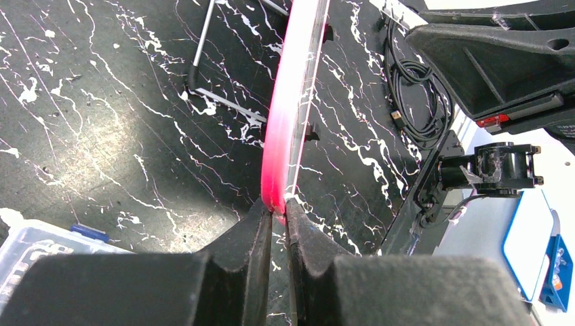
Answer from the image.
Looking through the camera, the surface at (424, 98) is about 21.9 inches away.
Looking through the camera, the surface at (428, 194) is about 20.6 inches away.
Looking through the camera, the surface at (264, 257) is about 3.9 inches away.
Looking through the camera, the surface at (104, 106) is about 10.2 inches away.
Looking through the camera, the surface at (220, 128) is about 12.5 inches away.
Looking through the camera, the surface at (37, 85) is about 9.2 inches away.
